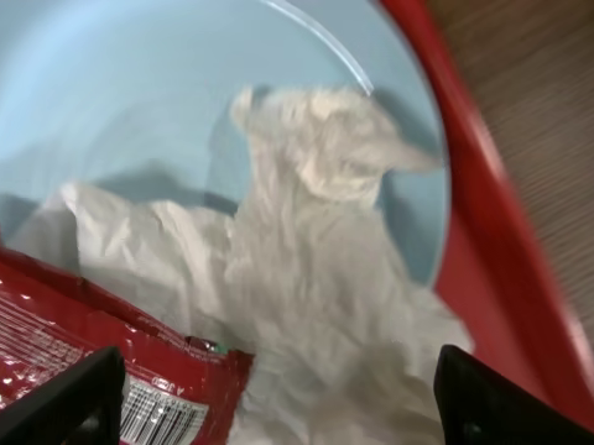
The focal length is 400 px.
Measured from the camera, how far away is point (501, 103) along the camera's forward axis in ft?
0.51

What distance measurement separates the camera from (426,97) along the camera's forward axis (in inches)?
5.14

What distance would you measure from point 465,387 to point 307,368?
5.3 cm

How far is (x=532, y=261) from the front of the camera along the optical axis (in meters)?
0.14

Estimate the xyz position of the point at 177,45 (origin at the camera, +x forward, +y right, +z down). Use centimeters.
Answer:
(14.6, -4.4, -6.5)

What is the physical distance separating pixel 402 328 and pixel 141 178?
10.5 centimetres

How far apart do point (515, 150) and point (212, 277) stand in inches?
4.87

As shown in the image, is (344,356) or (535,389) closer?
(344,356)

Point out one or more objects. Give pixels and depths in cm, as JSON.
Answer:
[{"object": "crumpled napkin", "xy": [308, 272], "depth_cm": 12.1}, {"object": "pale blue plate", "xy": [135, 100], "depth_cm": 14.7}]

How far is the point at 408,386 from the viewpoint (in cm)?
11.2

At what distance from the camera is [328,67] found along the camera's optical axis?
0.14 metres

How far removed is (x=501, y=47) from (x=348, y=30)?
0.210 feet

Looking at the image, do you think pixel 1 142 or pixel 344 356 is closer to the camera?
pixel 344 356

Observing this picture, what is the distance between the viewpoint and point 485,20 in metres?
0.16

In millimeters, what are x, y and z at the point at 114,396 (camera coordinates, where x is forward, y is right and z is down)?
(88, -41, 39)

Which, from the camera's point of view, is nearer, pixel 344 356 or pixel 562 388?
pixel 344 356

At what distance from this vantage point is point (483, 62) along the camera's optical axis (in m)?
0.16

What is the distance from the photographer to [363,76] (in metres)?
0.14
